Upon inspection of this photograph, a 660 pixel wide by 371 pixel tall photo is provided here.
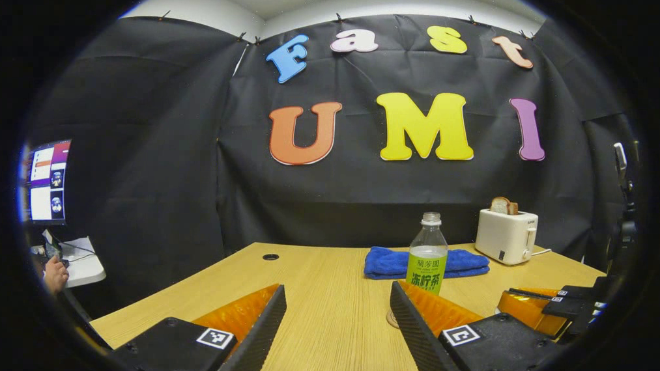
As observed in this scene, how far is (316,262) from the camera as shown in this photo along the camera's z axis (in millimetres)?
515

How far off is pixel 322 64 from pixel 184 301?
1.028m

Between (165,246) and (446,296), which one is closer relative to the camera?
(446,296)

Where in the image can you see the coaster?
[392,319]

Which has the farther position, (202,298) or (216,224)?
(216,224)

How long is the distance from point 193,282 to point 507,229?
0.784m

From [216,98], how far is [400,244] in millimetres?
1055

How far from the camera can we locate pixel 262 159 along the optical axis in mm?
757

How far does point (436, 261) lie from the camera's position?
226 millimetres

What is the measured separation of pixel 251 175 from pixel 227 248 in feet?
1.173

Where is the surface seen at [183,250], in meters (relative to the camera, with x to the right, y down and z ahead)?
(-0.563, 0.269, 0.613)

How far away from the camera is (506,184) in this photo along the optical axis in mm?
558

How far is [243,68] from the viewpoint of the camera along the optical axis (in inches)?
34.53

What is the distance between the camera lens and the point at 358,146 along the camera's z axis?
2.254 feet

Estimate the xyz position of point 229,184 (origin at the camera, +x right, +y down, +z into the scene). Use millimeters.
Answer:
(-409, -10, 775)

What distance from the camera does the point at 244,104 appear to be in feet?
2.698

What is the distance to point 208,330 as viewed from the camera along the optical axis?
6.0cm

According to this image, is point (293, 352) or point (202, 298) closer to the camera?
point (293, 352)
